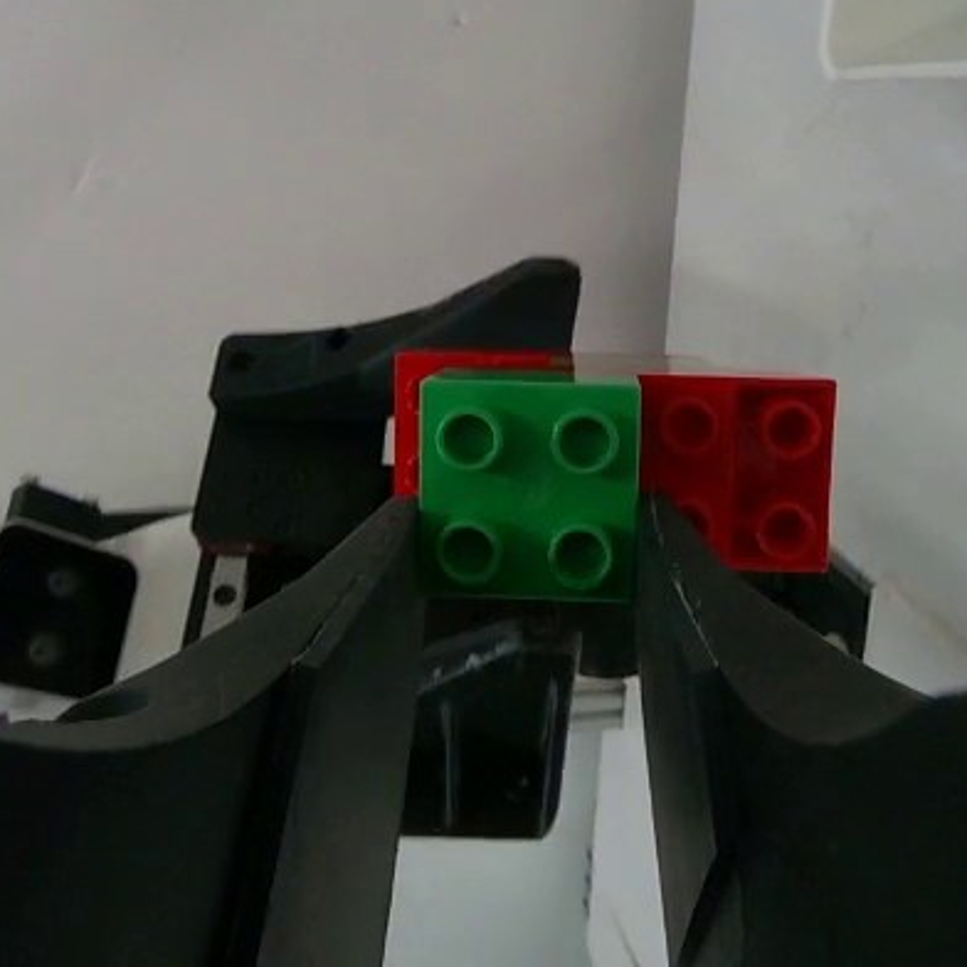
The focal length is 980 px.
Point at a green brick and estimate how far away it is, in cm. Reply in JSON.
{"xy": [526, 450], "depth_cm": 13.8}
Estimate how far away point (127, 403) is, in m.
0.743
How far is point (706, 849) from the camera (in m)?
0.075
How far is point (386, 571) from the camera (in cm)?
11.2
